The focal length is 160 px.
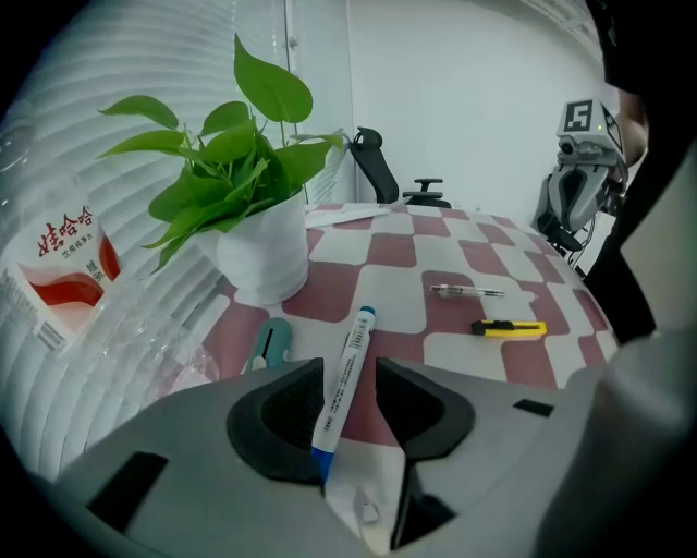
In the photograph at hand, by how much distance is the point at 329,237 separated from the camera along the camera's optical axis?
25.9cm

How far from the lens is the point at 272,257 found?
0.122m

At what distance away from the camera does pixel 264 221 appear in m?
0.098

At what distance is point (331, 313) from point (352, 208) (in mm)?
266

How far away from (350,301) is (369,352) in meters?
0.056

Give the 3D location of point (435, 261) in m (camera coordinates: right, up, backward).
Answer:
(0.114, 0.023, -0.202)

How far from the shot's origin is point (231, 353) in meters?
0.125

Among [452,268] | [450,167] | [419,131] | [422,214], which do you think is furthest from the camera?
[450,167]

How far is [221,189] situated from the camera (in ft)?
0.259

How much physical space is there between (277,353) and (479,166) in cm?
203.3

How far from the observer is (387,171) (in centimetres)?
122.5

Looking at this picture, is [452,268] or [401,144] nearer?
[452,268]

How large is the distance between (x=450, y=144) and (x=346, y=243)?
1.666m

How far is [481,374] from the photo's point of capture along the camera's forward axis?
0.099m

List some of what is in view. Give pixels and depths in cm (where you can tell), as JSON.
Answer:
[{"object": "slim clear pen", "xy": [465, 291]}, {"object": "yellow utility knife", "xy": [510, 328]}, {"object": "red-and-white label", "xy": [65, 277]}, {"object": "blue cap", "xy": [322, 461]}, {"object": "small teal utility knife", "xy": [270, 342], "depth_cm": 11.9}, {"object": "white pot", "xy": [261, 256], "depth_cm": 11.5}]

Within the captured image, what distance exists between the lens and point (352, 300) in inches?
6.49

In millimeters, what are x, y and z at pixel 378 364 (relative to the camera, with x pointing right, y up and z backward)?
(18, -54, -94)

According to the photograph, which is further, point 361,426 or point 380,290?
point 380,290
